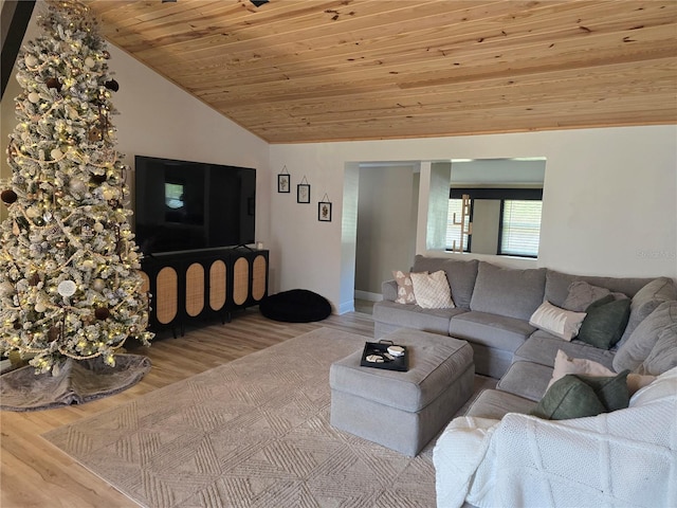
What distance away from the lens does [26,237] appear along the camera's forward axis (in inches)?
121

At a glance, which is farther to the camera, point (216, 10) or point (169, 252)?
point (169, 252)

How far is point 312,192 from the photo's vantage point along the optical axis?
5898 millimetres

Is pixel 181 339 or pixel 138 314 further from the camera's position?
pixel 181 339

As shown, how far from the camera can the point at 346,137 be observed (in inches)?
214

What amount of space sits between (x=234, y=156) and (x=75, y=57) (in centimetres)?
259

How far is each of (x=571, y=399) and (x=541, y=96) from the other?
2853 mm

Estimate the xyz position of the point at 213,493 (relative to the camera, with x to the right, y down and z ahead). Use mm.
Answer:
(-618, 1181, 2176)

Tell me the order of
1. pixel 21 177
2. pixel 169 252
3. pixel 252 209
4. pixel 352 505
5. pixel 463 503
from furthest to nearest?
pixel 252 209 → pixel 169 252 → pixel 21 177 → pixel 352 505 → pixel 463 503

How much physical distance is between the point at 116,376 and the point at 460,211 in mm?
4435

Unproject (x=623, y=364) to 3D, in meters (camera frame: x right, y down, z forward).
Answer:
(1.66, 0.64, 2.57)

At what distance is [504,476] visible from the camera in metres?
1.53

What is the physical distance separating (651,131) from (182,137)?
15.2ft

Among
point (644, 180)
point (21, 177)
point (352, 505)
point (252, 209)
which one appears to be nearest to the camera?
point (352, 505)

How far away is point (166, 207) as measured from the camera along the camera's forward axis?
4.52 m

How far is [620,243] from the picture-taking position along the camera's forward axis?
4.03 meters

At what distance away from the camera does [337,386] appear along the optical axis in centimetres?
276

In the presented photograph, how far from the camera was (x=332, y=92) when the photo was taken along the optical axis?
430 centimetres

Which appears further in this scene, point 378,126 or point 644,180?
point 378,126

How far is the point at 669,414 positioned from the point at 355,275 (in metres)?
5.66

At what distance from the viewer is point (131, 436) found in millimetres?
2654

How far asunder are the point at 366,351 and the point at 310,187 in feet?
11.2

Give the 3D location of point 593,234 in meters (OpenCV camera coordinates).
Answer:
(2.40, -0.18, 4.15)
